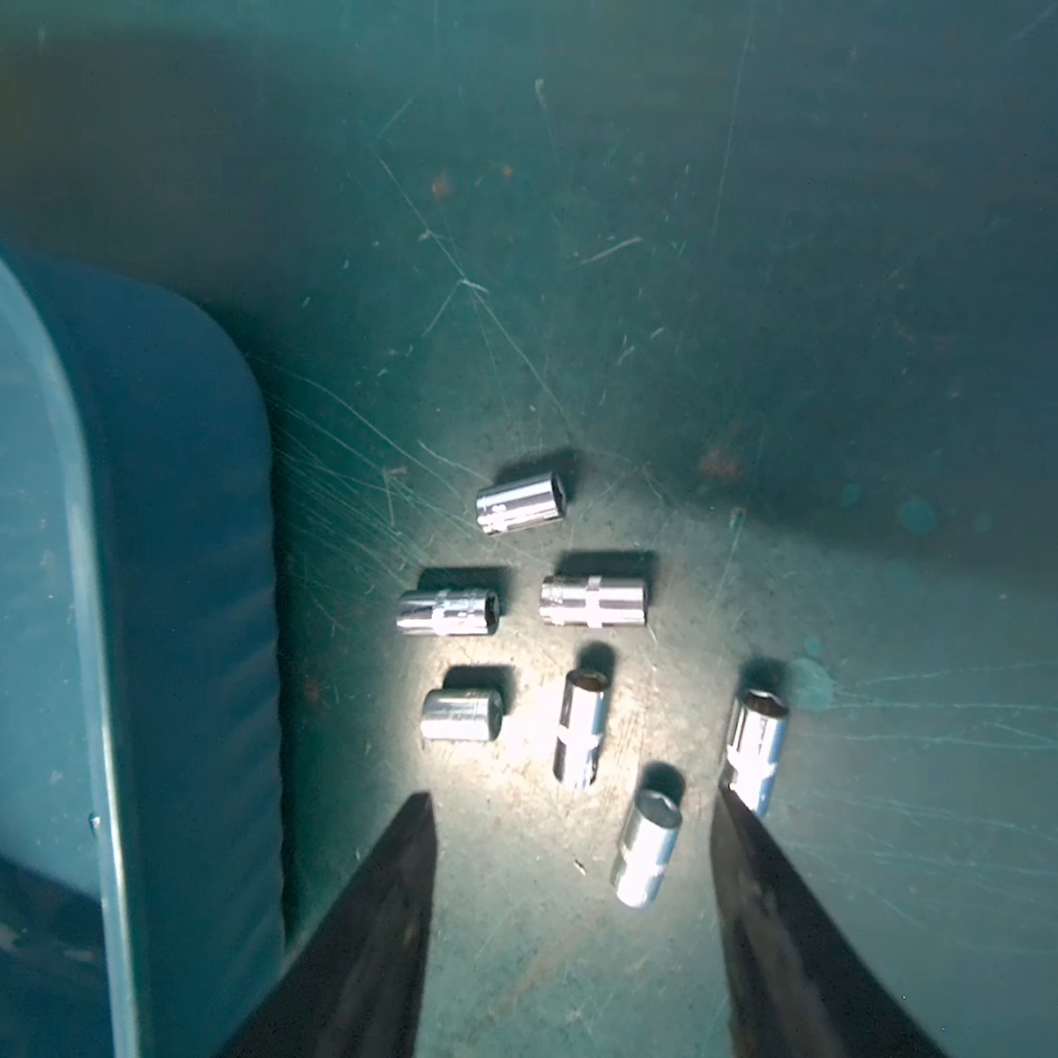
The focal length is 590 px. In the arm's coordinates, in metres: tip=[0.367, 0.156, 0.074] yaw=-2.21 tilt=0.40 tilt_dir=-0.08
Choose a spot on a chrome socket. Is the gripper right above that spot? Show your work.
Chrome socket: at (446, 611)
Where the gripper would land: (610, 696)
Error right in the image ~ -0.043 m
Error up in the image ~ 0.018 m
Image right, in the arm's axes = (cos(yaw), sin(yaw)) = (cos(-2.21), sin(-2.21)) = (-0.597, -0.803)
Image up, in the arm's axes = (-sin(yaw), cos(yaw)) = (0.803, -0.597)
Move = error right * image right + error up * image up = -0.043 * (-0.597, -0.803) + 0.018 * (0.803, -0.597) = (0.040, 0.024) m
Goal = tip + move = (0.367, 0.156) + (0.040, 0.024) = (0.407, 0.180) m
Distance to move = sqrt(0.040**2 + 0.024**2) = 0.047 m
Lined up (within 0.02 m)? 0.047 >= 0.02, so no
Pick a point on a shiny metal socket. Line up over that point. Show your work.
Shiny metal socket: at (517, 504)
Where the gripper would land: (610, 696)
Error right in the image ~ -0.023 m
Error up in the image ~ 0.045 m
Image right, in the arm's axes = (cos(yaw), sin(yaw)) = (cos(-2.21), sin(-2.21)) = (-0.597, -0.803)
Image up, in the arm's axes = (-sin(yaw), cos(yaw)) = (0.803, -0.597)
Move = error right * image right + error up * image up = -0.023 * (-0.597, -0.803) + 0.045 * (0.803, -0.597) = (0.050, -0.008) m
Goal = tip + move = (0.367, 0.156) + (0.050, -0.008) = (0.417, 0.148) m
Distance to move = sqrt(0.050**2 + (-0.008)**2) = 0.051 m
Lined up already (within 0.02 m)? 0.051 >= 0.02, so no
